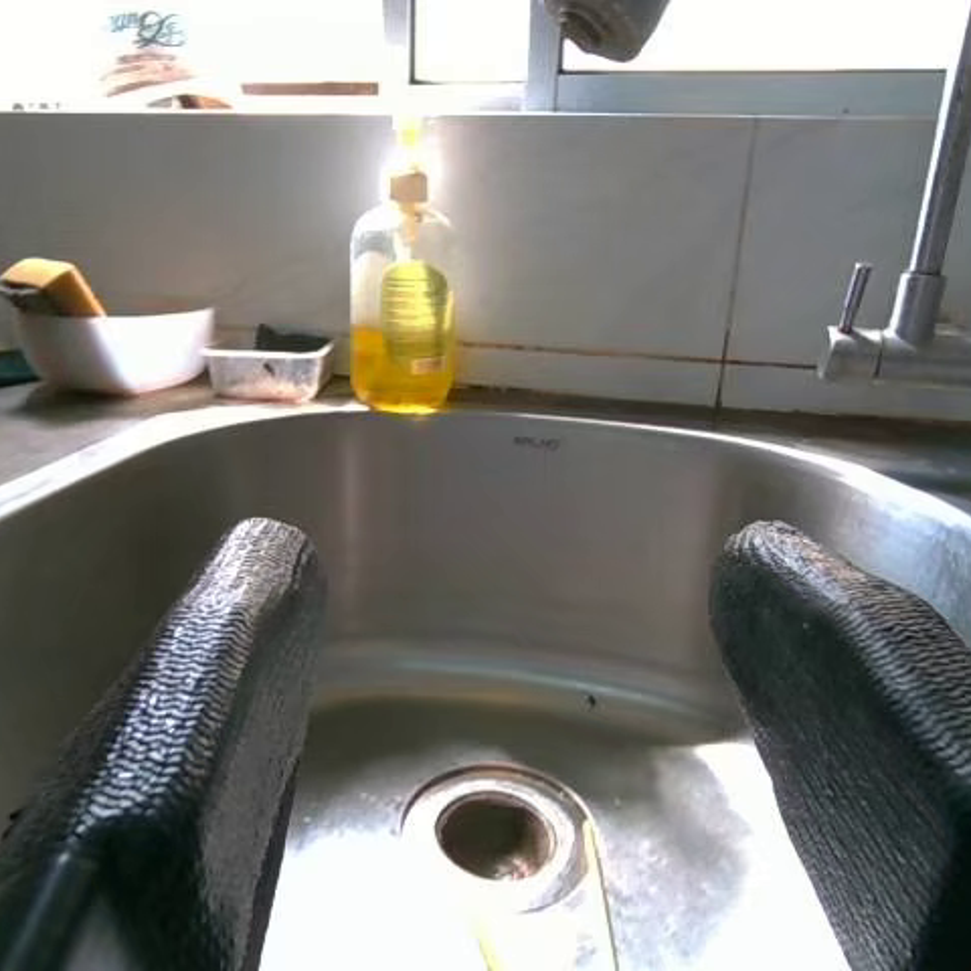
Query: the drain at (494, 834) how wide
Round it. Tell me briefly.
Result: It's about 6 centimeters across.
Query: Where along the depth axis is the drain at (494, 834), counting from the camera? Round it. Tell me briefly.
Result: 46 centimeters, roughly.
